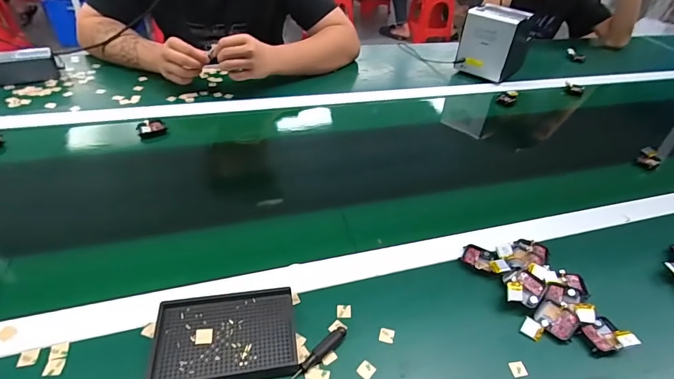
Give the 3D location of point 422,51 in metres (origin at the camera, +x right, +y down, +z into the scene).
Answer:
(0.246, -0.395, 1.110)

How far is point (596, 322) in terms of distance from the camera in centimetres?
42.8

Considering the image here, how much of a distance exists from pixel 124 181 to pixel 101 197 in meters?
0.074

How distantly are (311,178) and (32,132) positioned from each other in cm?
87.9

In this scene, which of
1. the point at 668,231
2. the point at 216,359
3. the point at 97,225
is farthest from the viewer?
the point at 97,225

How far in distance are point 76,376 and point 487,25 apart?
0.983 m

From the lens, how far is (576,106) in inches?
56.00

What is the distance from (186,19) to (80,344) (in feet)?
2.721

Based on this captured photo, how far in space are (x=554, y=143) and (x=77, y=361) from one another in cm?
159.4

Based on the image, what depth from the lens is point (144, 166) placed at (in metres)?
1.170

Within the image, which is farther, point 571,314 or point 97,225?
point 97,225

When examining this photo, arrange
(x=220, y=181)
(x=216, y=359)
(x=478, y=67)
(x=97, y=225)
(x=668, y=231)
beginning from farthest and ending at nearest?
(x=220, y=181), (x=97, y=225), (x=478, y=67), (x=668, y=231), (x=216, y=359)

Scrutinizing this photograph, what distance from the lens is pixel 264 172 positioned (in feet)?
4.228

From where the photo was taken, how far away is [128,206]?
46.24 inches

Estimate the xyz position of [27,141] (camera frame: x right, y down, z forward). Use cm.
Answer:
(-52.7, -8.1, 68.9)

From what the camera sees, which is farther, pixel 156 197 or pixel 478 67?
pixel 156 197

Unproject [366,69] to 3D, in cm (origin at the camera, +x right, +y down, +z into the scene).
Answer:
(7.7, -31.1, 100.9)

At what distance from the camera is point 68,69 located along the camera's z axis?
2.862ft

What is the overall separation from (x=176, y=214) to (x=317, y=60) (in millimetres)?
679

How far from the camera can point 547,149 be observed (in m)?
1.493

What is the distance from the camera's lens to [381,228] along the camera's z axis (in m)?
1.262

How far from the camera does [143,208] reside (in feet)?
3.930
